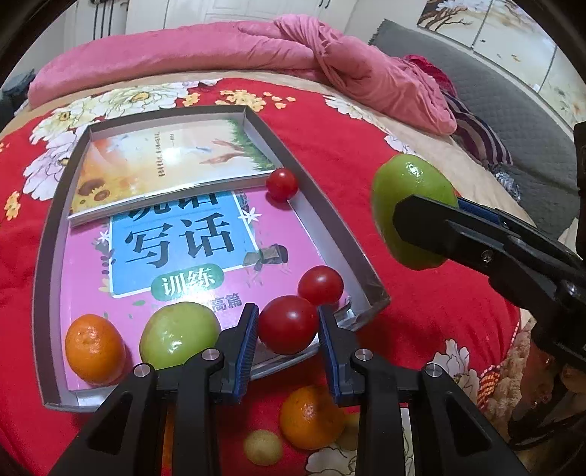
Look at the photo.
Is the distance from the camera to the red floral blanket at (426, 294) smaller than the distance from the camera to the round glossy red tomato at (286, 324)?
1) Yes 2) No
2)

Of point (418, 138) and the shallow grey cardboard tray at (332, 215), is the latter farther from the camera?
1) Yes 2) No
2)

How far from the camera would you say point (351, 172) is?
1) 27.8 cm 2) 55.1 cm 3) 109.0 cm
1)

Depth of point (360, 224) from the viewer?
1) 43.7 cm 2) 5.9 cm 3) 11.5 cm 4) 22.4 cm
4)

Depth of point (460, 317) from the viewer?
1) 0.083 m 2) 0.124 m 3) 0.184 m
3)

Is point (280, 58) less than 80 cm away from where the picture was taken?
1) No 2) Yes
2)

